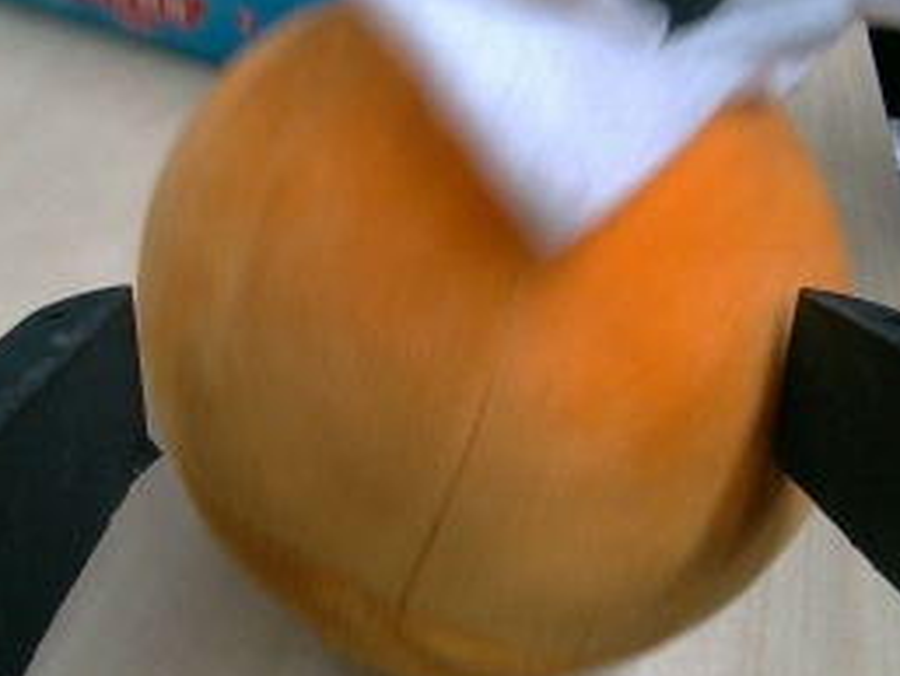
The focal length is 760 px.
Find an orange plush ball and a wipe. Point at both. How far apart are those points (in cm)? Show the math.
Orange plush ball: pixel (467, 411), depth ≈ 9.0 cm
Wipe: pixel (576, 89), depth ≈ 9.0 cm
Difference in the image plane ≈ 4.0 cm
Depth difference = 9.0 - 9.0 = 0.0 cm
Distance = √(difference in the image plane² + depth difference²) = √(4.0² + 0.0²) = 4.0 cm
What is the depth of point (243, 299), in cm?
9.9
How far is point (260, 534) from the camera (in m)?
0.105
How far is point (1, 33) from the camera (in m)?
0.263
